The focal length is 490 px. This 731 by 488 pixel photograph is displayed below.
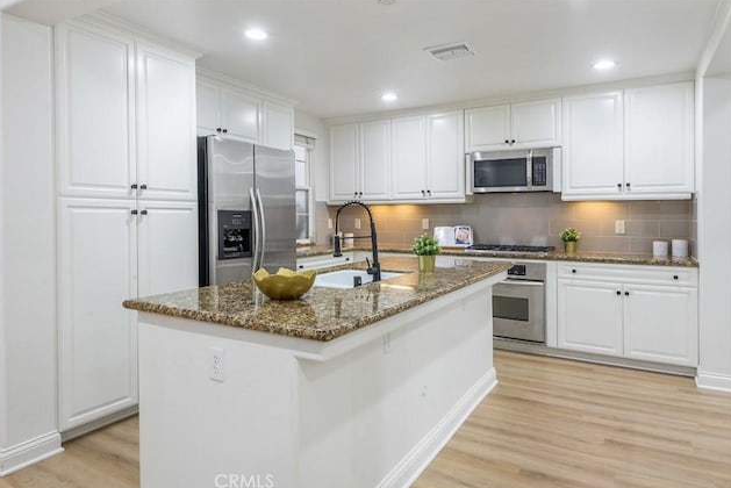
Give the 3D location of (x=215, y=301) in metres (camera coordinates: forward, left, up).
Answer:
(1.91, 0.59, -0.23)

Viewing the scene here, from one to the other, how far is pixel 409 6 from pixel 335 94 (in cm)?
194

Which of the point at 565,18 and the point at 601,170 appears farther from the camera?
the point at 601,170

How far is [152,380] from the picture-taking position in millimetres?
1948

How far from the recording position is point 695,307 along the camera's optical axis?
12.0 feet

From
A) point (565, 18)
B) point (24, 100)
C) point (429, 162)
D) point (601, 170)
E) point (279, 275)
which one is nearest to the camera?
point (279, 275)

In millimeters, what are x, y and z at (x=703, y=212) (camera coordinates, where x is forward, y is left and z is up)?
(3491, -2420, 229)

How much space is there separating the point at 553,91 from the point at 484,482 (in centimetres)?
346

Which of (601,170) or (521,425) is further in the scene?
(601,170)

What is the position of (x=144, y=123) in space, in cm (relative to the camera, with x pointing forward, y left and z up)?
(294, 134, 73)

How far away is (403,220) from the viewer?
219 inches

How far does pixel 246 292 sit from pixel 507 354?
290cm

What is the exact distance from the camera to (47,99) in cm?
246

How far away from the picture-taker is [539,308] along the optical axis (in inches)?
166

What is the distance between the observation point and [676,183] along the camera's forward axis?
393 centimetres

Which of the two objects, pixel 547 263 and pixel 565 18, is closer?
pixel 565 18

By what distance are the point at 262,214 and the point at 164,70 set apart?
1155mm

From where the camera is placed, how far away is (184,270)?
10.5 feet

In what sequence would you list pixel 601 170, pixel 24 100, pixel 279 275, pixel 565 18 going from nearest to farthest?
pixel 279 275 < pixel 24 100 < pixel 565 18 < pixel 601 170

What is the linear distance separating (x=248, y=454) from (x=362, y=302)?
67 centimetres

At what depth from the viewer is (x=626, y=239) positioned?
4.40m

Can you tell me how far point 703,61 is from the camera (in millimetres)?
3394

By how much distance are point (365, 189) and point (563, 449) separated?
3469 millimetres
